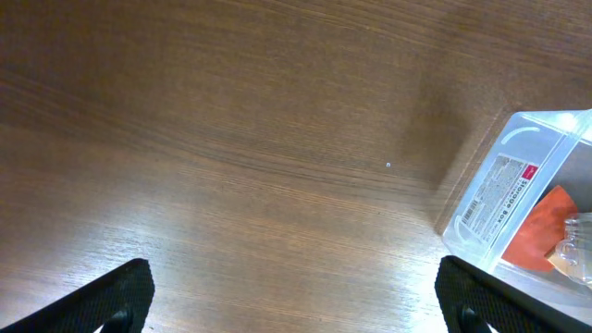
Prompt: The container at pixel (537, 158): how far in front of the fingers, along the direction the hand points?
[A] 22.0 cm
[B] 31.8 cm
[C] 15.3 cm
[D] 10.6 cm
Response: [C]

Prompt: In image terms, is the container left of the end effector?
[A] Yes
[B] No
Response: [B]

